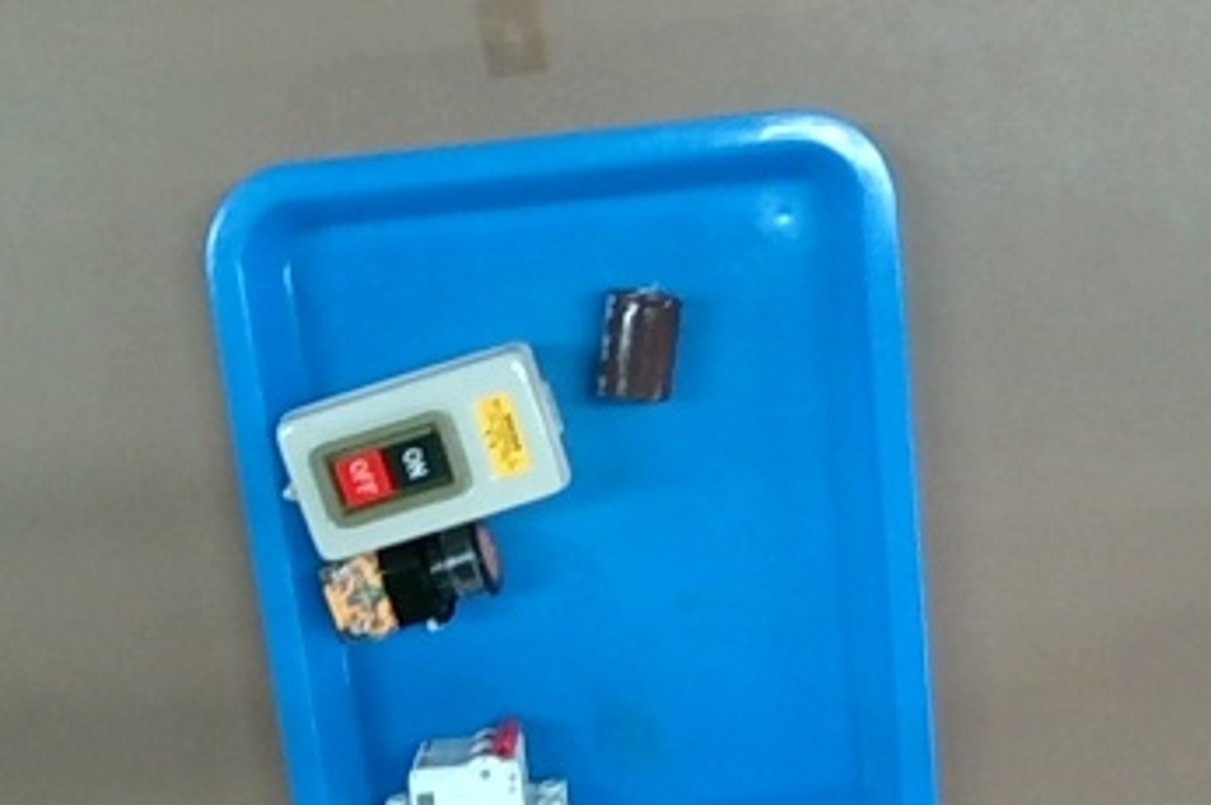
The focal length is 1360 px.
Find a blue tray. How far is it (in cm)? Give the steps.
Pixel: (705, 628)
Edges: (256, 577), (914, 506)
Size in the image = sqrt((914 - 256)**2 + (577 - 506)**2) = 662 px
Physical size ~ 26.2 cm
Depth = focal length * physical size / size in the image = 1360 * 26.2 / 662 = 53.8 cm
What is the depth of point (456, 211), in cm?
53.8
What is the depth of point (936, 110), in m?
0.54
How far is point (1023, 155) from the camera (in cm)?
54.5
